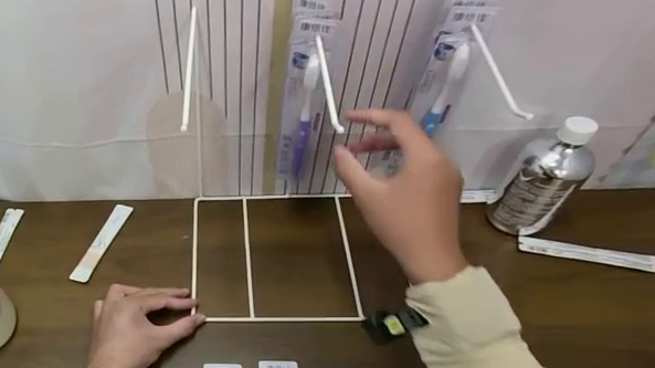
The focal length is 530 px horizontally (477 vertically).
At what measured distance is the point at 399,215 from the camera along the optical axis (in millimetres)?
434

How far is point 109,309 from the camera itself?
513 millimetres

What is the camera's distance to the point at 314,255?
678 mm

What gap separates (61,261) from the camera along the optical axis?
23.73 inches

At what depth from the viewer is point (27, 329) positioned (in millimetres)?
535

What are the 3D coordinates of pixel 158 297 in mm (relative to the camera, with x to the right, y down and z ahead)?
(-178, 134, 542)

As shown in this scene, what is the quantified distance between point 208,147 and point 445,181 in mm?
320

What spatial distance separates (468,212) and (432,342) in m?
0.349

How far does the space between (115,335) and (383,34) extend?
426mm

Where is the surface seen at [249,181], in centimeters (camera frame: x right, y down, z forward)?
(-10.2, -0.5, 71.3)

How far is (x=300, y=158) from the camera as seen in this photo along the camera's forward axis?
0.612 metres

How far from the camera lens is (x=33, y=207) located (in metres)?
0.673

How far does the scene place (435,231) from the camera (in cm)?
43.0

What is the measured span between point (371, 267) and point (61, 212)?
41.8 cm

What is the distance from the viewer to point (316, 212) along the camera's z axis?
72.8 centimetres

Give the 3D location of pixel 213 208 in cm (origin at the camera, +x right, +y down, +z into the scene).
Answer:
(-15.2, 3.4, 71.1)
